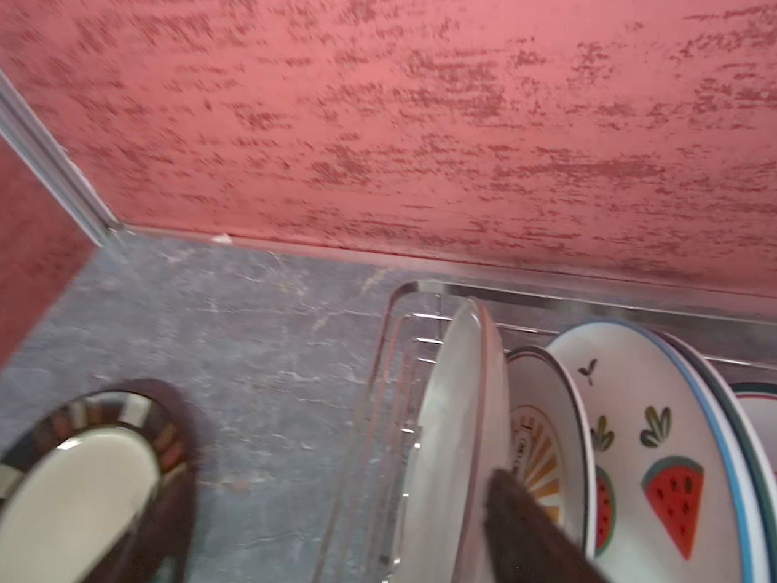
What's the horizontal offset of the cream plate near (552, 463) from the tool tip in this view?
1. left: 11.5 cm
2. right: 11.5 cm
2. right: 11.5 cm
What side-to-side motion aligns the claw with the dish rack near (753, 350)?
1. right: 35.8 cm
2. left: 35.8 cm
1. right: 35.8 cm
How far to go forward till I'm level with the dish rack near (753, 350)?
1. 21.6 cm
2. 10.3 cm
3. 4.9 cm
1. 21.6 cm
if the hand moves 4 cm straight ahead, does it still fall short of the cream plate near (552, 463)
1. Yes
2. No
1. Yes
